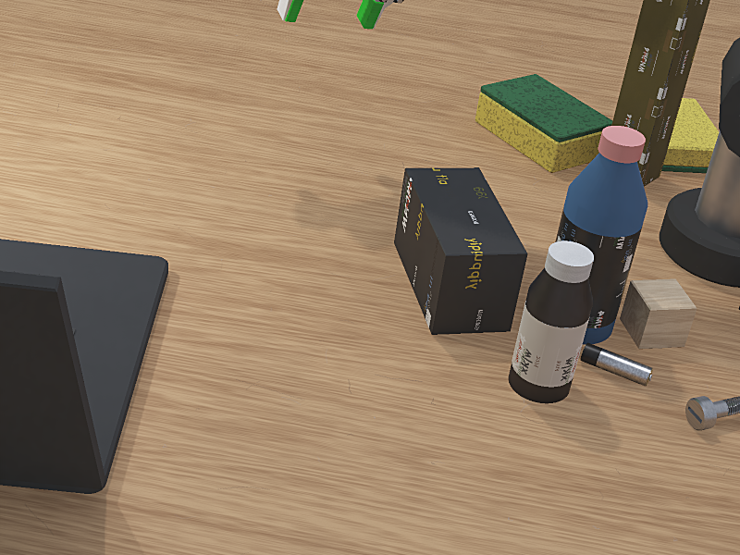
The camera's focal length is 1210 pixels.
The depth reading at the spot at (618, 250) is eighty-six centimetres.
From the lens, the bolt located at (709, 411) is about eighty-two centimetres away.
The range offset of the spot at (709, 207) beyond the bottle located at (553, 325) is nineteen centimetres.
